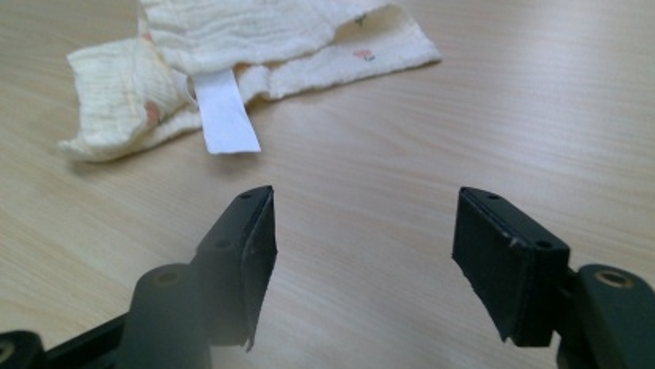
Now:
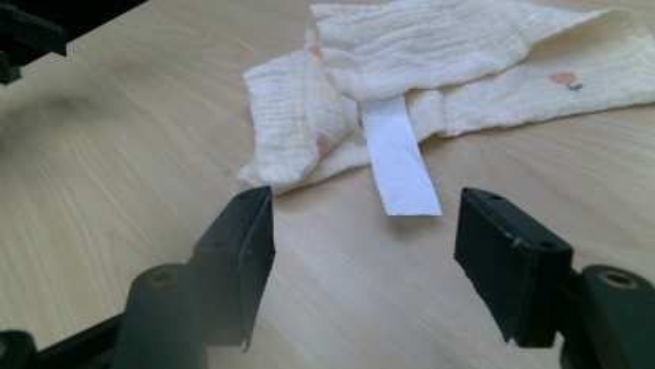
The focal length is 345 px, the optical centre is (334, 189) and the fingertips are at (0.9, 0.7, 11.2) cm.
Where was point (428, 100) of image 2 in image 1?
[254, 72]
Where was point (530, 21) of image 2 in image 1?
[334, 11]
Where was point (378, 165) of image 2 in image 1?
[208, 123]
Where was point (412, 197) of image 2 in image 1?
[234, 141]
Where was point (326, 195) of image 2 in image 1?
[161, 157]
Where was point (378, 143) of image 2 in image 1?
[209, 106]
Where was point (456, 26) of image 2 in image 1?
[278, 17]
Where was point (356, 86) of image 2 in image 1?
[187, 62]
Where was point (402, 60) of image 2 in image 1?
[231, 42]
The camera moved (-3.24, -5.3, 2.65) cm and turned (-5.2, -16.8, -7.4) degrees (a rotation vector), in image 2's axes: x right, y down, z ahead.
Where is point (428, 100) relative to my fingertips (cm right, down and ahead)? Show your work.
Same point in image 1: (254, 72)
Lens distortion: small
With the camera's turn undone = (254, 72) rotated by (5.2, 16.8, 7.4) degrees = (373, 35)
Disparity in y = 35 - 100 = -65 px
Pixels from centre = 35 - 189 = -154 px
Depth = (focal length × move down - pixels from centre × move ahead) / disparity = (345 × (-5.3) - (-154) × 2.65) / (-65) = (-1828.5 - (-408.1)) / (-65) = -1420.4 / (-65) = 21.9 cm
Right of the camera = (x - centre x) × depth / focal length = (428 - 334) × 21.9 / 345 = 6.0 cm
Down from the camera = (y - centre y) × depth / focal length = (100 - 189) × 21.9 / 345 = -5.6 cm
Offset = (right, down, depth) - fingertips = (6.0, -5.6, 21.9) - (0.9, 0.7, 11.2) = (5.1, -6.3, 10.7) cm
Would closing now pinch that exact spot? no
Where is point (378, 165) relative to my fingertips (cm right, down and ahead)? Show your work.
Same point in image 1: (208, 123)
Lens distortion: small
With the camera's turn undone = (208, 123) rotated by (5.2, 16.8, 7.4) degrees = (324, 86)
Disparity in y = 86 - 165 = -79 px
Pixels from centre = 86 - 189 = -103 px
Depth = (focal length × move down - pixels from centre × move ahead) / disparity = (345 × (-5.3) - (-103) × 2.65) / (-79) = (-1828.5 - (-272.95)) / (-79) = -1555.55 / (-79) = 19.7 cm
Right of the camera = (x - centre x) × depth / focal length = (378 - 334) × 19.7 / 345 = 2.5 cm
Down from the camera = (y - centre y) × depth / focal length = (165 - 189) × 19.7 / 345 = -1.4 cm
Offset = (right, down, depth) - fingertips = (2.5, -1.4, 19.7) - (0.9, 0.7, 11.2) = (1.6, -2.1, 8.5) cm
Would closing now pinch that exact spot? no
